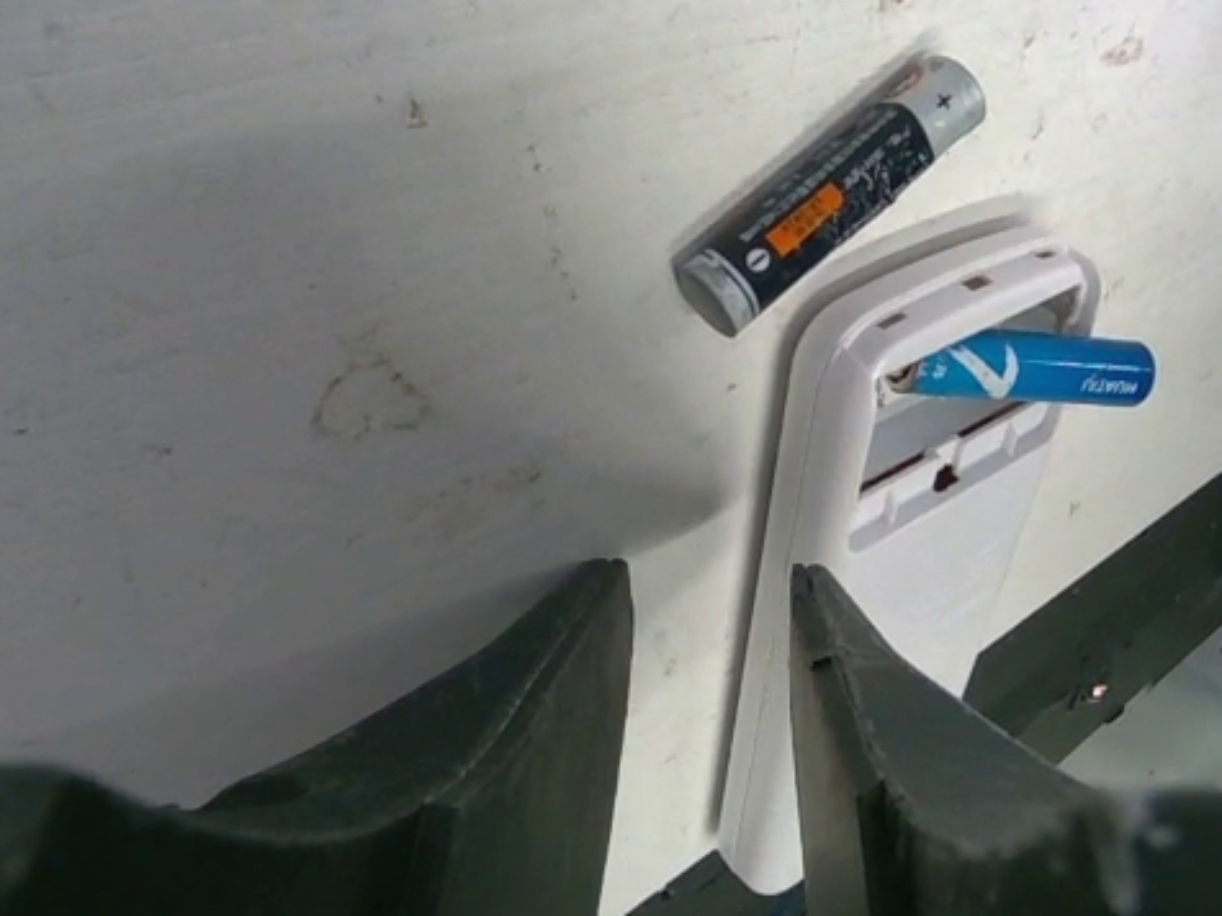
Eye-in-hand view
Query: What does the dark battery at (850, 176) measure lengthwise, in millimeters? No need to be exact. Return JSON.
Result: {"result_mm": 42}
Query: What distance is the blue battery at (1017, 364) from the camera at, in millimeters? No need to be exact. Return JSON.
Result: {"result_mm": 157}
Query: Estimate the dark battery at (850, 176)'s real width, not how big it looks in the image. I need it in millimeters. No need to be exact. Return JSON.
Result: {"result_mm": 11}
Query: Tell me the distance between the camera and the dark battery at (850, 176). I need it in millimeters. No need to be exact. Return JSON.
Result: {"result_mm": 126}
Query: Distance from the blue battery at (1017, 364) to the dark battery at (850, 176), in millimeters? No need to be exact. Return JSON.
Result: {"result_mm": 45}
